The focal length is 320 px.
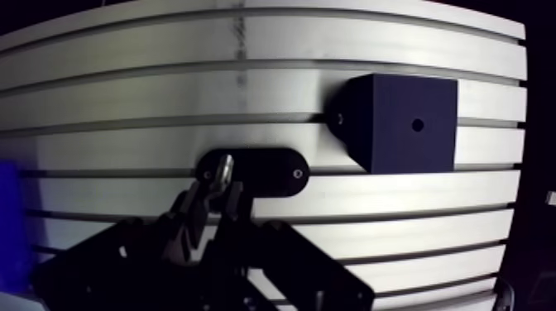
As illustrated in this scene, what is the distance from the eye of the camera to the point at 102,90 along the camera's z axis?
0.913 ft

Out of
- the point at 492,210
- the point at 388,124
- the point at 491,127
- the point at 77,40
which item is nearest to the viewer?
the point at 388,124

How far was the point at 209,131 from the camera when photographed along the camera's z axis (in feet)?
0.954

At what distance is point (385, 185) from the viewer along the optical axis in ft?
0.998

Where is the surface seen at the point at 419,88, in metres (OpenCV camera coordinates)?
(0.108, -0.057, 0.215)

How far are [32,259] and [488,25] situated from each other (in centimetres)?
62.6

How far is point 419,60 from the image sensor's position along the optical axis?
277mm

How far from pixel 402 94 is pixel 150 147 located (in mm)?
230

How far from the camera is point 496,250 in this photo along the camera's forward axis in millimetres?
325

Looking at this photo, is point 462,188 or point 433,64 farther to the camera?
point 462,188

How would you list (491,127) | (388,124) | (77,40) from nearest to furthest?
(388,124), (77,40), (491,127)

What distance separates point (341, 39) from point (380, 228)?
0.635 ft

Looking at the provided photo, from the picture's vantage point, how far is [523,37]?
0.883ft

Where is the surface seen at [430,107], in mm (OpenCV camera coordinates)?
(119, -43, 218)

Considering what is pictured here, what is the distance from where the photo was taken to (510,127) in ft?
0.965

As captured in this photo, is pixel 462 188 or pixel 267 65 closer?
pixel 267 65

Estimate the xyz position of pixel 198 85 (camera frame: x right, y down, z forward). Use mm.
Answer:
(-70, -72, 280)

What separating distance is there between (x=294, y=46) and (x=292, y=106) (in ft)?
0.181

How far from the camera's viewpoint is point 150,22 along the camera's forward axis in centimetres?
27.1

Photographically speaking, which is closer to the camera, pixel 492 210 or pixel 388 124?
pixel 388 124

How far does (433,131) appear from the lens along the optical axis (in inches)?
8.74

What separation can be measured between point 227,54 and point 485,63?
0.272 meters

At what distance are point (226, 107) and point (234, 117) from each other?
1.4 cm
